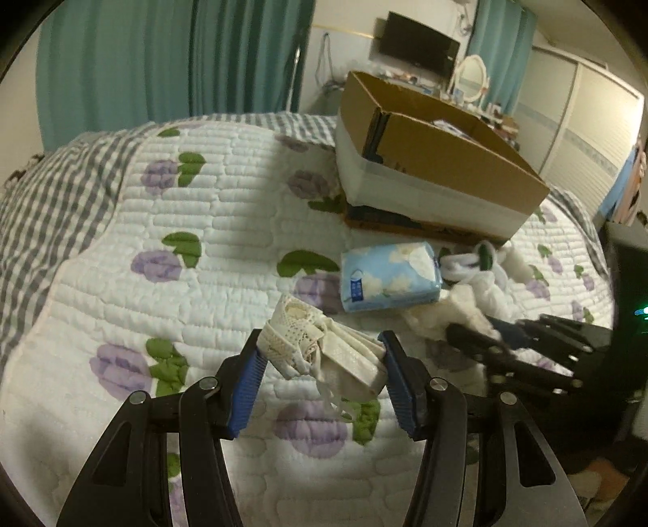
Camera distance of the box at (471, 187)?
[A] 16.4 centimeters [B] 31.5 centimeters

A

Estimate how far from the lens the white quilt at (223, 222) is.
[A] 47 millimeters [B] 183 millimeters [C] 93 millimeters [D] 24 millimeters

B

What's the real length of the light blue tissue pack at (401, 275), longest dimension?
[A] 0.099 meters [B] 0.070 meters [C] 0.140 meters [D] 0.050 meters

B

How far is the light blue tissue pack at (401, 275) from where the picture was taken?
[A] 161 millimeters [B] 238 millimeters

A

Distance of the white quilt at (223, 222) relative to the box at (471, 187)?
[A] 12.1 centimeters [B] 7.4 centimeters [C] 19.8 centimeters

C

